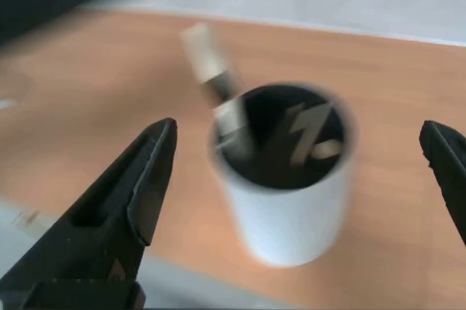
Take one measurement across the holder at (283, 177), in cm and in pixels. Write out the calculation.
Actual size: about 23.8 cm
Endpoints: (283, 85), (283, 266)
Size in pixels = 266 - 85 = 181 px
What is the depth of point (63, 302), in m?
0.058
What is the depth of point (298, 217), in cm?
33.4
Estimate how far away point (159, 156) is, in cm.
10.3
